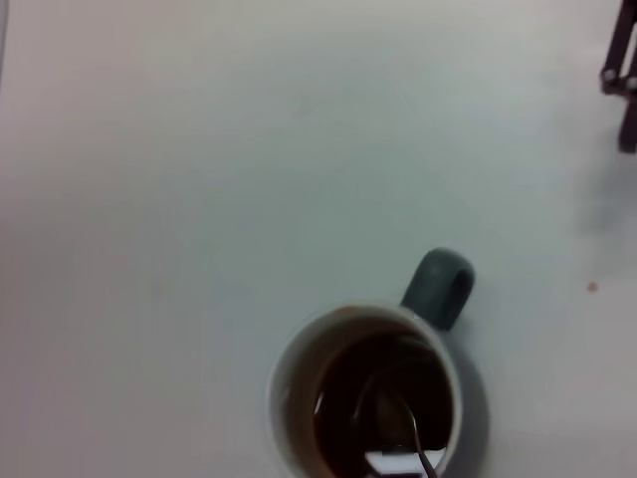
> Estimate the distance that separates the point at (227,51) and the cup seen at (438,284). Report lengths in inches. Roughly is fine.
Approximately 10 inches
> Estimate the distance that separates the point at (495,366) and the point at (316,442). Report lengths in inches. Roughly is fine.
Approximately 4 inches
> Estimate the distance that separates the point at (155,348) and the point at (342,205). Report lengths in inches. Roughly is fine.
Approximately 6 inches
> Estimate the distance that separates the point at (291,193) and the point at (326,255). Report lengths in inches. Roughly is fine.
Approximately 2 inches
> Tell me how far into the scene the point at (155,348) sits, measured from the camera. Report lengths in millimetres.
Approximately 368 millimetres
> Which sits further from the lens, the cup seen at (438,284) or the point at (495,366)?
The point at (495,366)
